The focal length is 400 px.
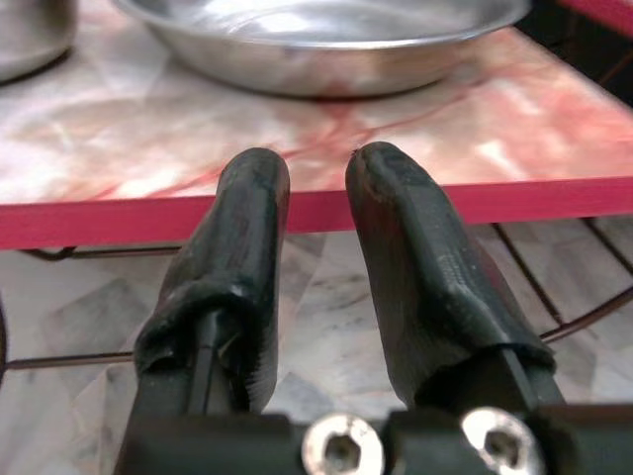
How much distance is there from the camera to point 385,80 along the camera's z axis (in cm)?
18.1

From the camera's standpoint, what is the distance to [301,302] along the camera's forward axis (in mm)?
916

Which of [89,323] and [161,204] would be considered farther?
[89,323]

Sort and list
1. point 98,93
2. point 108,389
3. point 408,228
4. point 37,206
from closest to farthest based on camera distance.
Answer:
point 408,228 → point 37,206 → point 98,93 → point 108,389

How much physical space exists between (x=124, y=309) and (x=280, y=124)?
83.8 cm

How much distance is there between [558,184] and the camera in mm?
166

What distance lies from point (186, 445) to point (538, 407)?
5.3 centimetres

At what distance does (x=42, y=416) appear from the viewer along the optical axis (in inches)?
29.57

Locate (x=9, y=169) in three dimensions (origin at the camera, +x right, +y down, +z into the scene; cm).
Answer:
(-11.9, -2.4, 15.5)

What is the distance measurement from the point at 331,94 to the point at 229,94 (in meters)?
0.051

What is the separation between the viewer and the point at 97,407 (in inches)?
29.61

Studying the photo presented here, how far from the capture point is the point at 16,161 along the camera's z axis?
15.8cm

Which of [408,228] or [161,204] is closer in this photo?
[408,228]

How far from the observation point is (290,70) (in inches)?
6.80

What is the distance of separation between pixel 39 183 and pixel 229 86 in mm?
97

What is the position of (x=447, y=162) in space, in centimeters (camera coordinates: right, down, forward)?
(5.5, -2.9, 16.7)

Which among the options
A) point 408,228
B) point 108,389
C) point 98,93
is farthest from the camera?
point 108,389

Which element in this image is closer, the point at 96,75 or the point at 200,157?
the point at 200,157

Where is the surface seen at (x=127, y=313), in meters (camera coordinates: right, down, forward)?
(-0.415, 0.177, 0.873)

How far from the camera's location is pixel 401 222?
6.8 centimetres

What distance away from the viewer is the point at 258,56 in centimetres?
16.9

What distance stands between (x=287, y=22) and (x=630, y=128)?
7.57 inches

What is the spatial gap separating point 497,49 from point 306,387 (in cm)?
68.7
